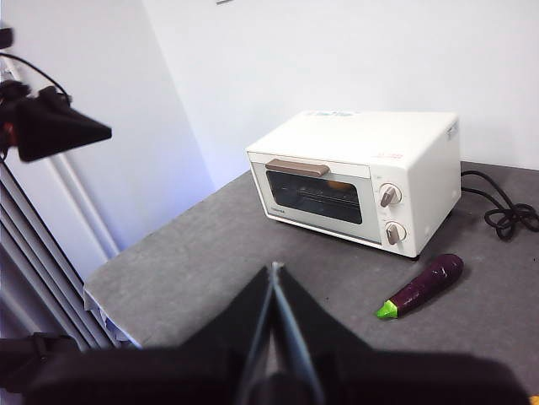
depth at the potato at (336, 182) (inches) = 27
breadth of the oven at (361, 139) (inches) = 11
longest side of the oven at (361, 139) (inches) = 16
